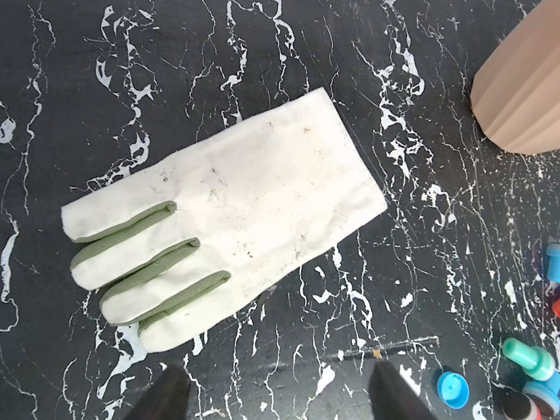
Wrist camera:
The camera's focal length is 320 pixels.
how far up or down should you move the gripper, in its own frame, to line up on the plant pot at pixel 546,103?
3.7 cm up

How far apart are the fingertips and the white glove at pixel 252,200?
~19.2 cm

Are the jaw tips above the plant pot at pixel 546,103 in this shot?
no

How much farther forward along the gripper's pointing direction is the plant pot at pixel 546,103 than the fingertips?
~20.6 cm

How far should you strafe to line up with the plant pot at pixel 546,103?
21.9 cm to the right

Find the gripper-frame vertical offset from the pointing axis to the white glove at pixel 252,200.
3.7 cm down

